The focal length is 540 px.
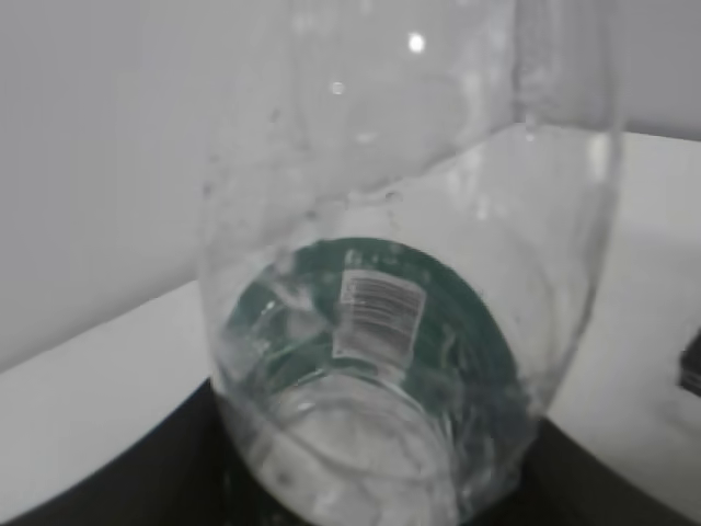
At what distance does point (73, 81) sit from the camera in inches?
12.92

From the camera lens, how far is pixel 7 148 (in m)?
0.322

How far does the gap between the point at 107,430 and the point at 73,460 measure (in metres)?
0.019

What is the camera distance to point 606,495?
73mm

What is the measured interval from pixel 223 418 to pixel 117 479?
2.3 cm

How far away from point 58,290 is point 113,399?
0.134 m

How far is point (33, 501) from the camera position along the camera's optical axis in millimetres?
218

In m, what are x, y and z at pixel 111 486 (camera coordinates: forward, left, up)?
(0.071, 0.032, -0.031)

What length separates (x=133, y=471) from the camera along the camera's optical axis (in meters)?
0.075

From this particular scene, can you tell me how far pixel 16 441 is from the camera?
0.245 m

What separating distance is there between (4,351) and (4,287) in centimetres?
4.3

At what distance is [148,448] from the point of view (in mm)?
81

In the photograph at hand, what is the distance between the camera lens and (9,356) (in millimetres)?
356

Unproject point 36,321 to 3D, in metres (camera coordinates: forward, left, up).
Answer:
(0.363, 0.212, -0.049)

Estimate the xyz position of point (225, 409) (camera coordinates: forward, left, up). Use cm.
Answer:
(9.7, 2.3, -2.9)

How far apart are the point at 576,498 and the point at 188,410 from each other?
0.062m

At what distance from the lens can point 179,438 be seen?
0.084m
